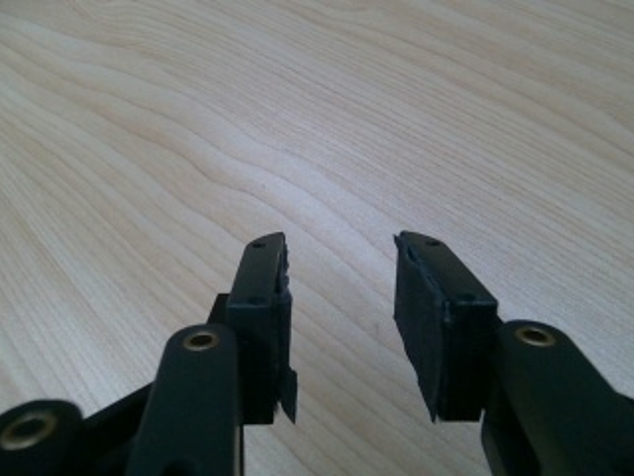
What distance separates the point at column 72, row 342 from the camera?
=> Around 15.7 cm.
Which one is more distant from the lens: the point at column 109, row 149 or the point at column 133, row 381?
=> That would be the point at column 109, row 149.
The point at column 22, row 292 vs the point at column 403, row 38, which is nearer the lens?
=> Going with the point at column 22, row 292.
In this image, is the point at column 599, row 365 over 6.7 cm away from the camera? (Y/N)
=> Y
